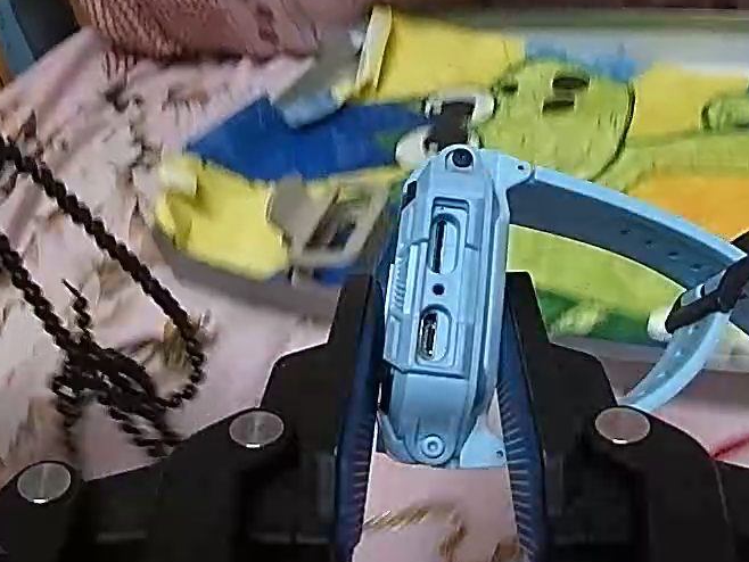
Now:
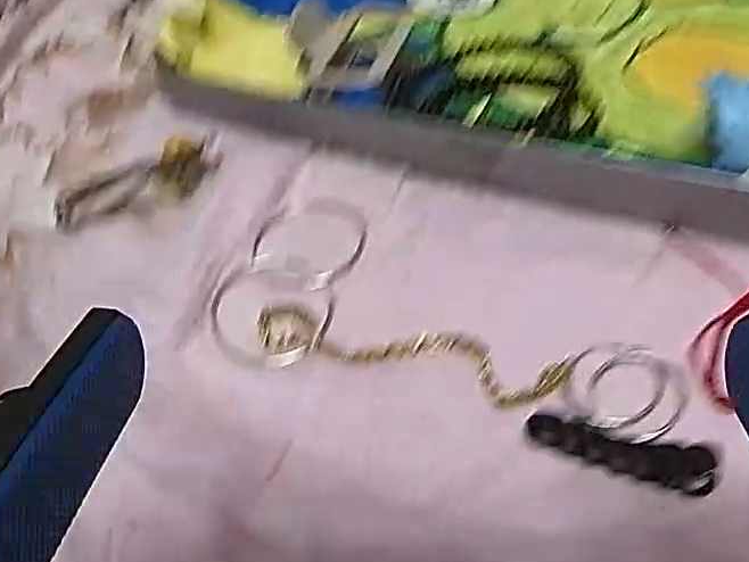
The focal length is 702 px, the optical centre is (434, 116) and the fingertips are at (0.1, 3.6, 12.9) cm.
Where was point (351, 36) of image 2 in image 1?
[331, 210]
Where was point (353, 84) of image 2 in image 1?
[331, 262]
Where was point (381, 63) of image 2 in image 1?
[358, 237]
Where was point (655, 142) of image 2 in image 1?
[621, 300]
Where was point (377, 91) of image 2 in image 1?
[356, 265]
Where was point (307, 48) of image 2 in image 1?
[288, 228]
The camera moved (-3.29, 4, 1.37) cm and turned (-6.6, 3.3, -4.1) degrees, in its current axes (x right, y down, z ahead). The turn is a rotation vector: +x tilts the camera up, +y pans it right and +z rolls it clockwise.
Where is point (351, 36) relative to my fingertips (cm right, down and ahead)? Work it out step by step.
Match in image 1: (331, 210)
Lens distortion: small
With the camera's turn undone = (331, 210) rotated by (6.6, -3.3, 4.1) degrees = (287, 120)
Shift in y = 120 - 36 = 84 px
Pixels from centre = 120 - 116 = 4 px
Depth = (focal length · move down - pixels from centre · move ahead) / shift = (702 · 4 - 4 · 1.37) / 84 = (2808 - 5.48) / 84 = 2802.52 / 84 = 33.4 cm
Right of the camera = (x - centre x) · depth / focal length = (351 - 434) · 33.4 / 702 = -3.9 cm
Down from the camera = (y - centre y) · depth / focal length = (36 - 116) · 33.4 / 702 = -3.8 cm
From the fingertips = (right, down, depth) - fingertips = (-3.9, -3.8, 33.4) - (0.1, 3.6, 12.9) = (-4.0, -7.4, 20.5) cm
If I closed now, would that point be between the fingertips? no
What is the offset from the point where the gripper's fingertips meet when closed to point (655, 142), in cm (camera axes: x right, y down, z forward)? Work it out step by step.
Match in image 1: (621, 300)
Lens distortion: small
With the camera's turn undone = (621, 300) rotated by (6.6, -3.3, 4.1) degrees = (564, 225)
Shift in x = 564 - 655 = -91 px
Pixels from centre = 564 - 434 = 130 px
Depth = (focal length · move right - pixels from centre · move ahead) / shift = (702 · (-3.29) - 130 · 1.37) / (-91) = (-2309.58 - 178.1) / (-91) = -2487.68 / (-91) = 27.3 cm
Right of the camera ≈ 8.9 cm
Down from the camera ≈ 1.1 cm
From the fingertips = (right, down, depth) - fingertips = (8.9, 1.1, 27.3) - (0.1, 3.6, 12.9) = (8.8, -2.5, 14.4) cm
If I closed now, would that point be between the fingertips? no
